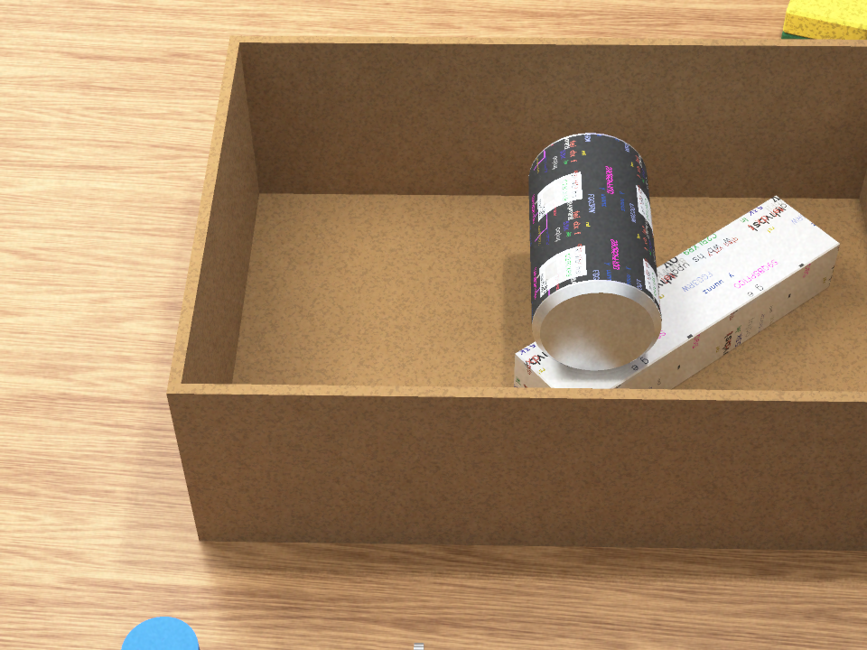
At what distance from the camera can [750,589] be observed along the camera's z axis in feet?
2.560

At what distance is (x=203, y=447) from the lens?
74.3 centimetres

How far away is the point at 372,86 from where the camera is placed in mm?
903

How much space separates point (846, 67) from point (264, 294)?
14.03 inches

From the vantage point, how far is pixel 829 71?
34.90 inches

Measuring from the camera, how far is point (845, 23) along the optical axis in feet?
3.409

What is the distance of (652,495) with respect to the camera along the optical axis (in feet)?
2.503

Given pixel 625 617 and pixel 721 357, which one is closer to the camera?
pixel 625 617

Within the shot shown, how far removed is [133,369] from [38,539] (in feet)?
0.388

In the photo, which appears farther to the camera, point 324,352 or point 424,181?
point 424,181

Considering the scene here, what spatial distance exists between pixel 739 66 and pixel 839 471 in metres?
0.258

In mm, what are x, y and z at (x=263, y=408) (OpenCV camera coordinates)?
(-78, 38, 720)

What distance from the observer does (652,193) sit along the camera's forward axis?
0.961 metres

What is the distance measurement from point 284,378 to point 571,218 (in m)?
0.186

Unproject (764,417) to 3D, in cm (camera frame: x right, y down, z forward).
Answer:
(15.1, 4.2, 71.5)

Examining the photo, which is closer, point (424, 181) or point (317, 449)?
point (317, 449)

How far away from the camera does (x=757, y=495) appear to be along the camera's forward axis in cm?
76.1
